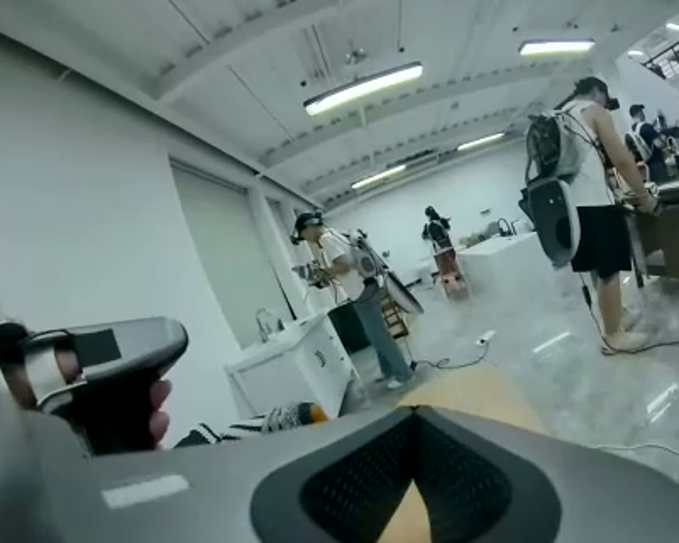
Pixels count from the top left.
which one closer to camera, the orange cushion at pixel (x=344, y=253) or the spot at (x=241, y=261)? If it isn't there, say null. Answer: null
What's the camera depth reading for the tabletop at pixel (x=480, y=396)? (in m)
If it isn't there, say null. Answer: 0.69 meters
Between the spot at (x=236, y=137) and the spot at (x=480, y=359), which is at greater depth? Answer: The spot at (x=236, y=137)
